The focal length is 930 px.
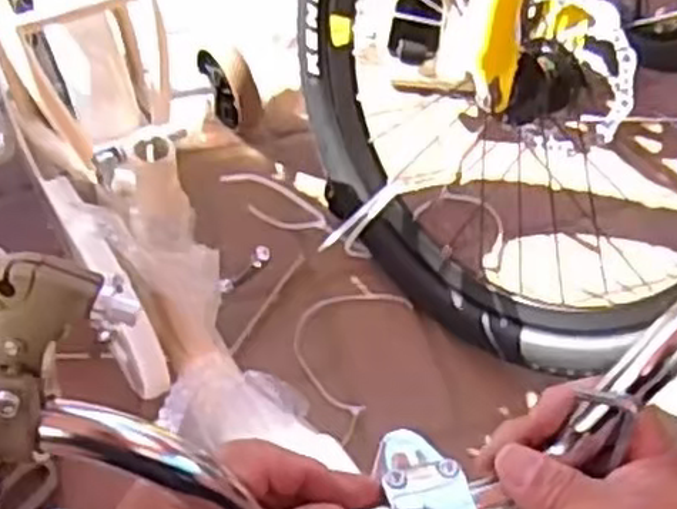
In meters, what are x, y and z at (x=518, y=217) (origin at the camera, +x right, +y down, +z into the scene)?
(0.168, -0.035, 0.874)

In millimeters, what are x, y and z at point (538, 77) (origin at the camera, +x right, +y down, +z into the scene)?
(164, -146, 770)

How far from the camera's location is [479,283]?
2.984 ft

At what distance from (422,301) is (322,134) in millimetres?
200

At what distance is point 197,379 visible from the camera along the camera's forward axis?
0.77 meters

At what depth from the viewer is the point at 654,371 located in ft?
1.35

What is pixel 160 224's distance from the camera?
0.72 metres

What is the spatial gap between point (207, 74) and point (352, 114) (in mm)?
181

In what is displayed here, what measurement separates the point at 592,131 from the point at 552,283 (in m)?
0.14

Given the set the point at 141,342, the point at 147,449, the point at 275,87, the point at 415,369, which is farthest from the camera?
the point at 275,87

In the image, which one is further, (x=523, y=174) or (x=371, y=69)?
(x=371, y=69)

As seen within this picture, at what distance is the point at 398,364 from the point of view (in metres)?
0.95

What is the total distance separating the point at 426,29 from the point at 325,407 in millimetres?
432

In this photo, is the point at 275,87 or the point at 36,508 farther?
the point at 275,87

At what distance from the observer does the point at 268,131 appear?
1042 millimetres

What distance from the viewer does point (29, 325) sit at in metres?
0.32

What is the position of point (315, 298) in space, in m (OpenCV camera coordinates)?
(-0.024, 0.046, 0.972)

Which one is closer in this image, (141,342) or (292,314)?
(141,342)

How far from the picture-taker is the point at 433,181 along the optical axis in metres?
1.07

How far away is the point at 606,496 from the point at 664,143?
816 mm

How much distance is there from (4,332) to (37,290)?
0.02 m

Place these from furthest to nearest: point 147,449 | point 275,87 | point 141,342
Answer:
point 275,87 → point 141,342 → point 147,449

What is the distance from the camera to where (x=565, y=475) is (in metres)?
0.41
